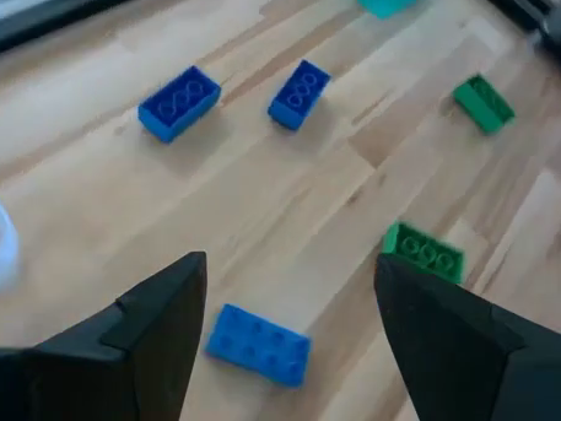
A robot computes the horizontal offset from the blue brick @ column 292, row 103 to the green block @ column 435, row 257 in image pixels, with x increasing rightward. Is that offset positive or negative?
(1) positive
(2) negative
1
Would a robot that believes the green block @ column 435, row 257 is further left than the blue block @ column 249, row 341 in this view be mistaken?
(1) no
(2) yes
2
